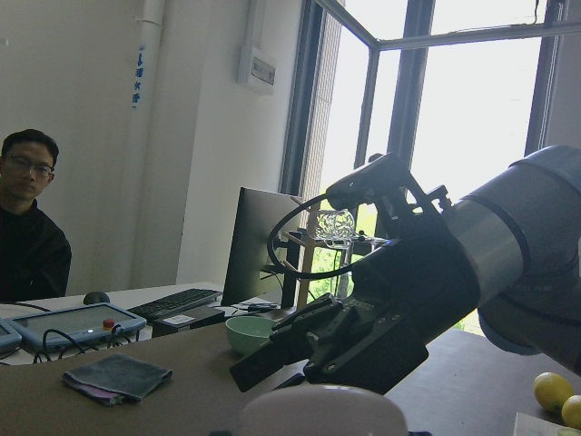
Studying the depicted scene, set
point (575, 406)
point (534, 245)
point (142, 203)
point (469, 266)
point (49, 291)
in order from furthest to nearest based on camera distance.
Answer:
point (142, 203) → point (49, 291) → point (575, 406) → point (534, 245) → point (469, 266)

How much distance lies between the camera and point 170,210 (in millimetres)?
2455

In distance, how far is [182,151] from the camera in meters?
2.430

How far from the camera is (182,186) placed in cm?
242.1

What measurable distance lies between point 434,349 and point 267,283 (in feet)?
1.714

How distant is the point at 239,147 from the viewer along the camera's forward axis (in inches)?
108.36

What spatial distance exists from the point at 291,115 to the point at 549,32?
2.168 metres

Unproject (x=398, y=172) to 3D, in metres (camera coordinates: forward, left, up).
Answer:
(0.305, -0.078, 0.035)

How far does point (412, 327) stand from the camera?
0.838ft

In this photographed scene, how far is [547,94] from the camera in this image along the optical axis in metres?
2.339

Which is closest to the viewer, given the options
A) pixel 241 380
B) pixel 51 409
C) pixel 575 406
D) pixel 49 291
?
pixel 241 380

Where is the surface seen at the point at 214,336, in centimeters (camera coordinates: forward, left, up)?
(95.3, 17.2, -26.2)

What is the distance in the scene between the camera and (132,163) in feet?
8.226

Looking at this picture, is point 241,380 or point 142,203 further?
point 142,203

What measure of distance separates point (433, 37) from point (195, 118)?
143.9 centimetres

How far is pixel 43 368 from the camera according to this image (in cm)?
68.4

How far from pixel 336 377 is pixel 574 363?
0.242 meters

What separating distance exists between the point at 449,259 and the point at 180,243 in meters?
2.246

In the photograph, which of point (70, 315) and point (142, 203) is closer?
point (70, 315)

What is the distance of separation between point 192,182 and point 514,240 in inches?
89.03

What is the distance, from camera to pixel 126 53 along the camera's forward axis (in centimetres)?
258.4

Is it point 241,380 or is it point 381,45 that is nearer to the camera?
point 241,380

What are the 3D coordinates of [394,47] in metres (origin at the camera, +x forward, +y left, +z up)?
(1.443, -0.354, 0.591)
